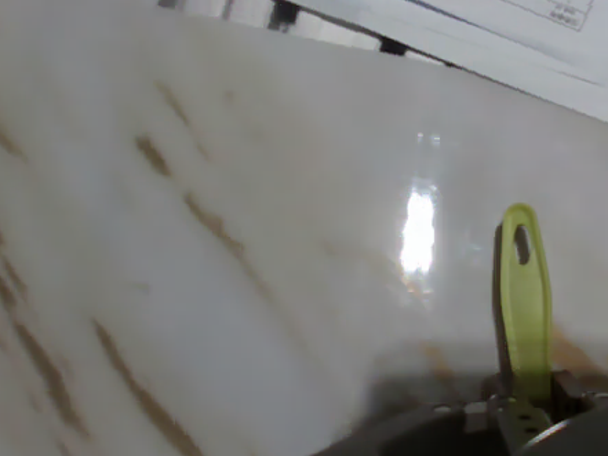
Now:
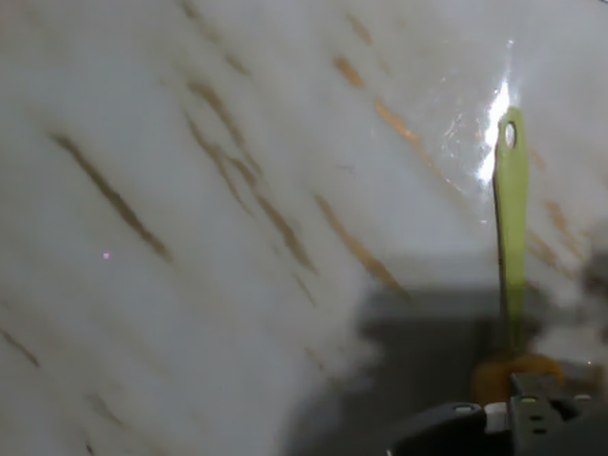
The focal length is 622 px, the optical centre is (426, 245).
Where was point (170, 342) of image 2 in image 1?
out of view
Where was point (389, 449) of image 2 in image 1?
on the gripper
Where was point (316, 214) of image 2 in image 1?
[86, 355]
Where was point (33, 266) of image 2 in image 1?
out of view
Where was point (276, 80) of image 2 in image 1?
[50, 169]
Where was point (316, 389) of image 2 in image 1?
out of view
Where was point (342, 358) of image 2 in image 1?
out of view
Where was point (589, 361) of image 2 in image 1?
out of view
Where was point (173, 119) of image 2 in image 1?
out of view
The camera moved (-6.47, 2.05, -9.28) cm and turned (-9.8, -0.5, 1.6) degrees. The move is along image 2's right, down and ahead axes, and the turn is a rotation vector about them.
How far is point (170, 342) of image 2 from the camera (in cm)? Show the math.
Match in image 1: out of view, so can't triangulate
Depth by eye ~ 33.4 cm
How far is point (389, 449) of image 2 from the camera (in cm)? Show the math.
Match in image 1: it moves with the camera, so can't triangulate
Depth by eye ~ 11.7 cm
